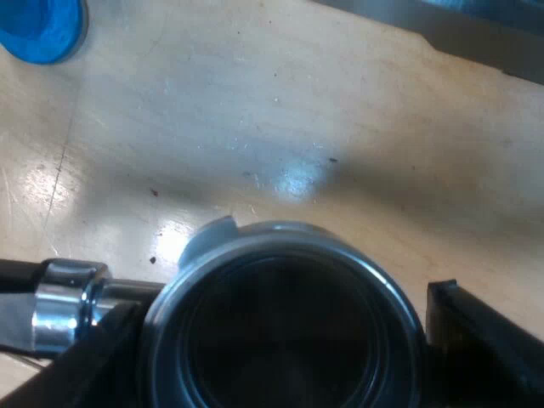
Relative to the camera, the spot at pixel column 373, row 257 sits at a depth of 27 cm.
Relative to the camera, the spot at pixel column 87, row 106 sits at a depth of 29 cm.
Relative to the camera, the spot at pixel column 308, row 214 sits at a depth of 28 cm.
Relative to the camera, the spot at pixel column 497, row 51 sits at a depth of 23 cm.
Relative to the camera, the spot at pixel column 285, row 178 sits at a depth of 28 cm.
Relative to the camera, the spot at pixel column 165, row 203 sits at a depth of 29 cm.
